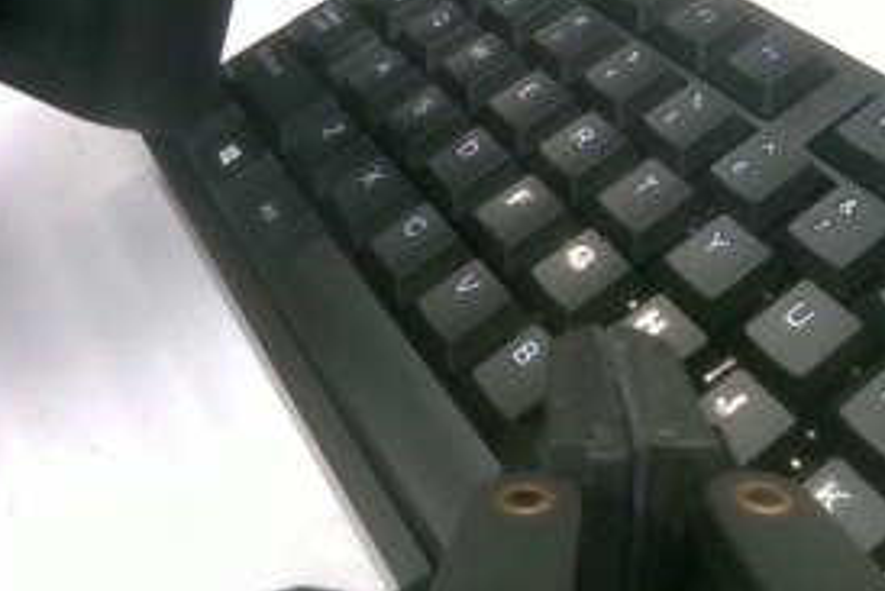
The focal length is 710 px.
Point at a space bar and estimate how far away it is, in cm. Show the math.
Pixel: (431, 456)
Edge pixels: (344, 416), (423, 366)
Span in the image = sqrt((423 - 344)^2 + (416 - 366)^2) = 93 px
Physical span ≈ 1.6 cm
Distance from the camera = focal length * physical span / span in the image = 710 * 1.6 / 93 = 12.2 cm
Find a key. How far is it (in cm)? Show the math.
Pixel: (715, 272)
Edge pixels: (680, 302), (758, 240)
Span in the image = sqrt((758 - 680)^2 + (302 - 240)^2) = 100 px
Physical span ≈ 1.7 cm
Distance from the camera = focal length * physical span / span in the image = 710 * 1.7 / 100 = 12.1 cm
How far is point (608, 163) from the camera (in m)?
0.136
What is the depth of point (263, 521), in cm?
13.2
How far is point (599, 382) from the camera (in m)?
0.085
